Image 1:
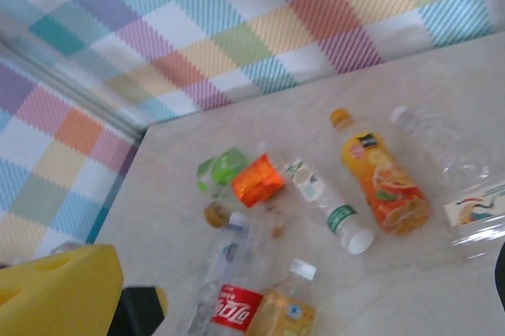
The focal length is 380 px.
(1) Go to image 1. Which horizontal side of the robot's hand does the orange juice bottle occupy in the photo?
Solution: Right.
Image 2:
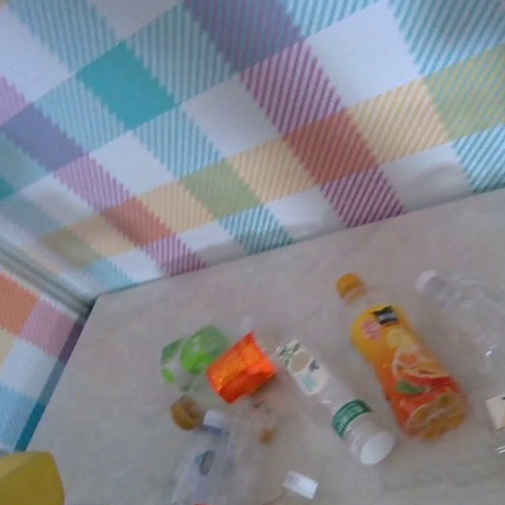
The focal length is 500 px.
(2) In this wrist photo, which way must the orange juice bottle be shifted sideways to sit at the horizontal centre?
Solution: Left.
